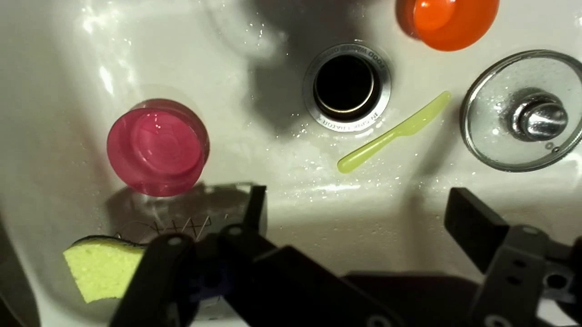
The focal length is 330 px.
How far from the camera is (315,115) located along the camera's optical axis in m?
0.448

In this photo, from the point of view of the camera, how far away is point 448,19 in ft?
1.260

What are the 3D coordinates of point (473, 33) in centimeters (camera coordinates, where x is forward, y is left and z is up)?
(33.2, -18.0, 13.1)

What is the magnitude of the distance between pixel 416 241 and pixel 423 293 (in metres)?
0.361

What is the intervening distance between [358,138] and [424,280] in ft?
1.223

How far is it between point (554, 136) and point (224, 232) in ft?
1.427

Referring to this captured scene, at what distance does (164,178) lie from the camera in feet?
1.544

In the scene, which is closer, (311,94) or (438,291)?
(438,291)

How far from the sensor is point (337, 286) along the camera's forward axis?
0.082 meters

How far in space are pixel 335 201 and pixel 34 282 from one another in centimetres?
36.5

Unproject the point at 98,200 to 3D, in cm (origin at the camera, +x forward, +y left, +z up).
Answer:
(42.8, 24.9, -4.5)

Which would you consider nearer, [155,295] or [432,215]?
[155,295]

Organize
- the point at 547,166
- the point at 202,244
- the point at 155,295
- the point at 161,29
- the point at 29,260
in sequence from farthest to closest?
the point at 547,166
the point at 161,29
the point at 29,260
the point at 202,244
the point at 155,295

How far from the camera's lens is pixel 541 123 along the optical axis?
389mm

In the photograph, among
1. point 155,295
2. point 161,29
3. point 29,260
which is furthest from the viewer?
point 161,29

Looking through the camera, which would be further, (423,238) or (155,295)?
(423,238)

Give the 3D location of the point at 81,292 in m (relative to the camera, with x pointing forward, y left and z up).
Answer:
(0.355, 0.225, -0.135)

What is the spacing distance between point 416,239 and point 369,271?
7.4cm

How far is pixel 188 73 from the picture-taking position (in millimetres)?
426

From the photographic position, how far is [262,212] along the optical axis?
135mm

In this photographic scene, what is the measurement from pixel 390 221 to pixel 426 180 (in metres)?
0.076

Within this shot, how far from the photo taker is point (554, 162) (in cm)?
43.5

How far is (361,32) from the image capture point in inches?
15.93
